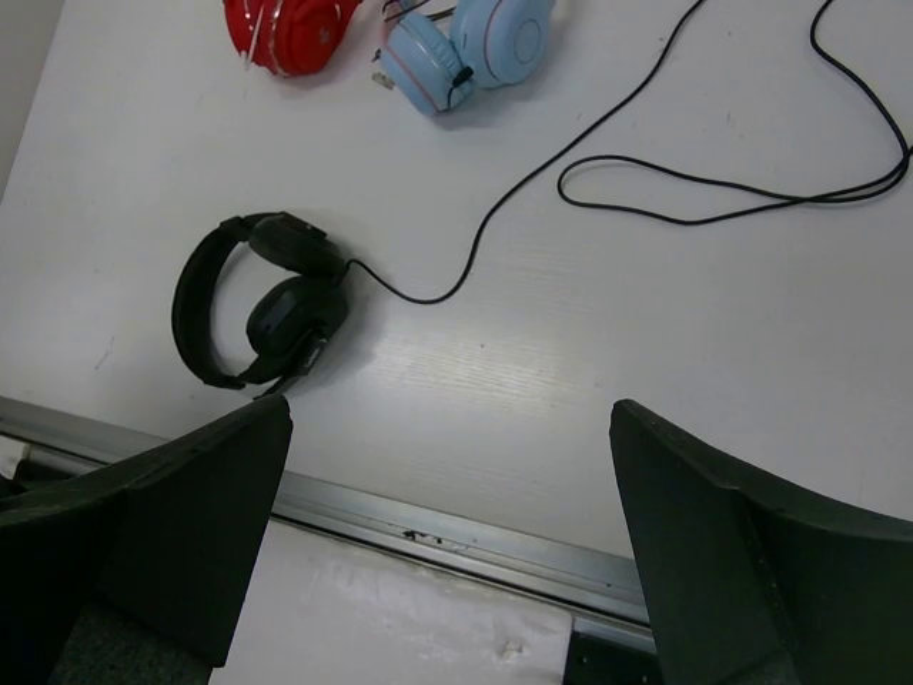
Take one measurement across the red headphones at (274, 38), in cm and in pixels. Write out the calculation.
Physical span ≈ 10.6 cm
Edges: (231, 38), (341, 38)
Apparent span = 341 − 231 = 110 px
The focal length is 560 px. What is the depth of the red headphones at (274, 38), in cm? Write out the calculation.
Depth = focal length × physical span ÷ apparent span = 560 × 10.6 ÷ 110 = 54.0 cm
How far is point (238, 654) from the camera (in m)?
0.482
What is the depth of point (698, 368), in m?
0.403
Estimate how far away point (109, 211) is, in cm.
64.8
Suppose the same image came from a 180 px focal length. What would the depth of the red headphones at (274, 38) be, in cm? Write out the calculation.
Depth = focal length × physical span ÷ apparent span = 180 × 10.6 ÷ 110 = 17.3 cm
